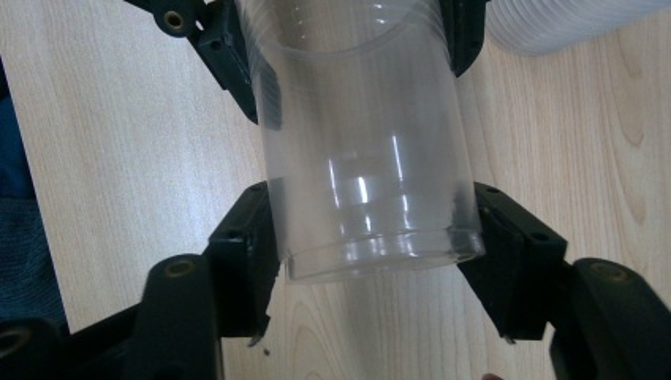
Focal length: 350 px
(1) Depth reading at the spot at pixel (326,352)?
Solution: 8.2 inches
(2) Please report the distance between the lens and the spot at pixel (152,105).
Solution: 7.2 inches
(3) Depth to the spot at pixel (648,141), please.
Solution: 8.5 inches
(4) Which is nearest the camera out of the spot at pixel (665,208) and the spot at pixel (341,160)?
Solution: the spot at pixel (341,160)
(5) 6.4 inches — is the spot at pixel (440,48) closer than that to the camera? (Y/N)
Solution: Y
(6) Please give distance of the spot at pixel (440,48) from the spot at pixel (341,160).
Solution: 1.5 inches
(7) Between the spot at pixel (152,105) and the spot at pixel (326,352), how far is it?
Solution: 6.8 inches
